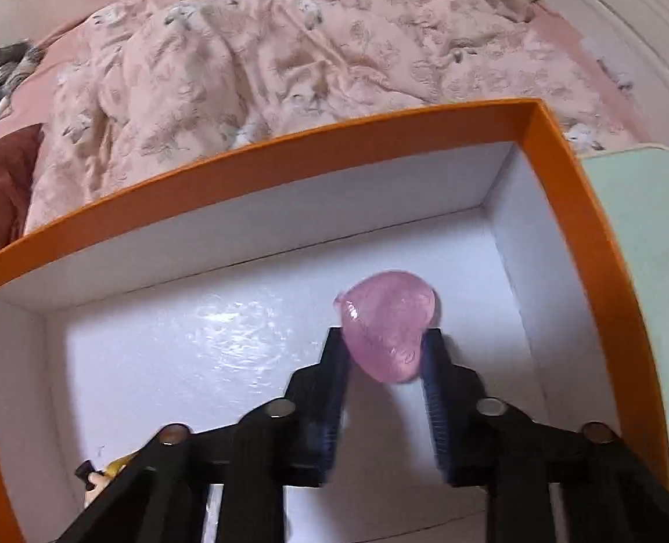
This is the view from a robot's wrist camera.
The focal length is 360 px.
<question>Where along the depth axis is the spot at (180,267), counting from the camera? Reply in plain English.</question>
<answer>Around 13.6 centimetres.</answer>
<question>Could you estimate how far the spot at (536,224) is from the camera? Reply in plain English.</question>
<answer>I'd estimate 9.5 centimetres.</answer>
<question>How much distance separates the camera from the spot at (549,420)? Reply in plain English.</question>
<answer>10.9 centimetres or so.</answer>
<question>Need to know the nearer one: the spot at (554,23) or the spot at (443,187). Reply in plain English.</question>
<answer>The spot at (443,187) is closest.</answer>
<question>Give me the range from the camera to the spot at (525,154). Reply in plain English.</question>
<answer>I'd estimate 9.0 centimetres.</answer>
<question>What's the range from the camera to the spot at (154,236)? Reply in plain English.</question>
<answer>Around 11.1 centimetres.</answer>
